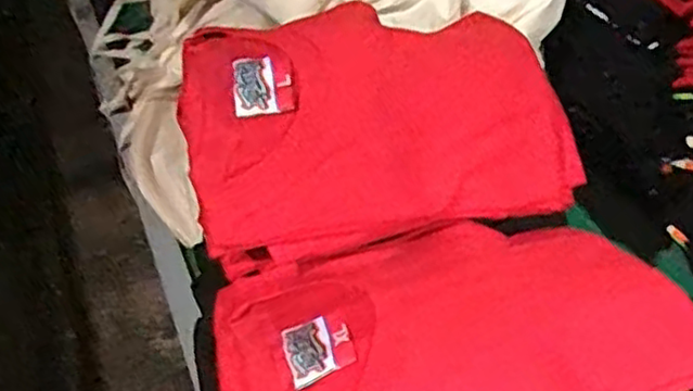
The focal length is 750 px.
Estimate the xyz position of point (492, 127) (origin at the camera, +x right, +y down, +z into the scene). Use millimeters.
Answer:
(111, -51, 562)

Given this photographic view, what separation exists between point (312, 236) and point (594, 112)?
498 mm

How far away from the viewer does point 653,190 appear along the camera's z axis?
0.843 m

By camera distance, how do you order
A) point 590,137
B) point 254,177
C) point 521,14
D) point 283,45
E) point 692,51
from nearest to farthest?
point 254,177
point 283,45
point 692,51
point 521,14
point 590,137

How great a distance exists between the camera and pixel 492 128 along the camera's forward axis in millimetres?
561

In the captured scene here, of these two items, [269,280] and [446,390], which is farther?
[269,280]

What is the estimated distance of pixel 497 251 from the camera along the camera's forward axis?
51.7cm

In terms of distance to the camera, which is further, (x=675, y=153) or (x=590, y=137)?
(x=590, y=137)

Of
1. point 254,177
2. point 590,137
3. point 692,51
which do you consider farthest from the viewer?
point 590,137

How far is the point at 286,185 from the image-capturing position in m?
0.493

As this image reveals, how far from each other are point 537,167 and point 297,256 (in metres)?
0.196

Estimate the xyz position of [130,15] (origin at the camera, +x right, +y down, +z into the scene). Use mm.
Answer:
(-416, -348, 1519)

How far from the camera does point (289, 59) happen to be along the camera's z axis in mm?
547

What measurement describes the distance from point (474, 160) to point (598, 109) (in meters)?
0.388

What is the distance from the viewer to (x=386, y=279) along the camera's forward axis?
478 millimetres

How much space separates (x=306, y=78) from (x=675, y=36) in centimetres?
43.0

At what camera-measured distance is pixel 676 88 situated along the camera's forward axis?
2.446 feet

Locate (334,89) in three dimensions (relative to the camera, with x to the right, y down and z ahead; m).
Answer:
(-0.008, -0.073, 0.523)

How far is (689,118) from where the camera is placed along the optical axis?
753 mm

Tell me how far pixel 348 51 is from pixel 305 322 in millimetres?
203

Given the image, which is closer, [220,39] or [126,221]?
[220,39]

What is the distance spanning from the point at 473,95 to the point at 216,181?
0.670 ft

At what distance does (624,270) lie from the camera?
1.616 ft
